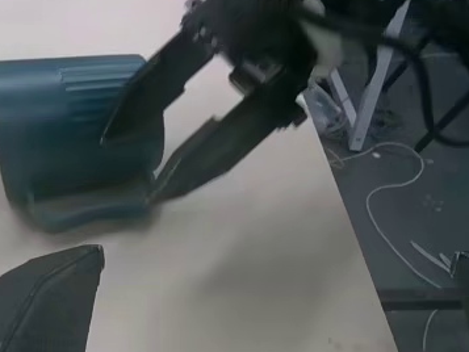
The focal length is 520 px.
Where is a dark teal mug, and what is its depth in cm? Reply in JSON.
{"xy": [50, 107], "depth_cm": 28.0}
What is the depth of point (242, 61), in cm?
24.5
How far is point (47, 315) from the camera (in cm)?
7.3
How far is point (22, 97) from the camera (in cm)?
27.8
